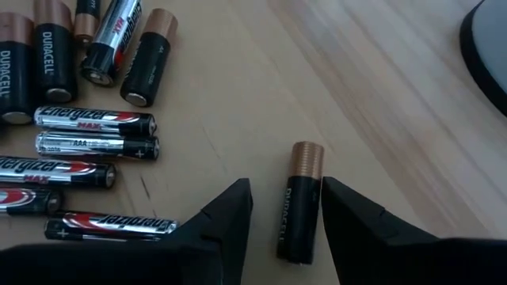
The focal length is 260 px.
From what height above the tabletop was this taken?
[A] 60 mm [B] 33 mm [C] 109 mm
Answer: C
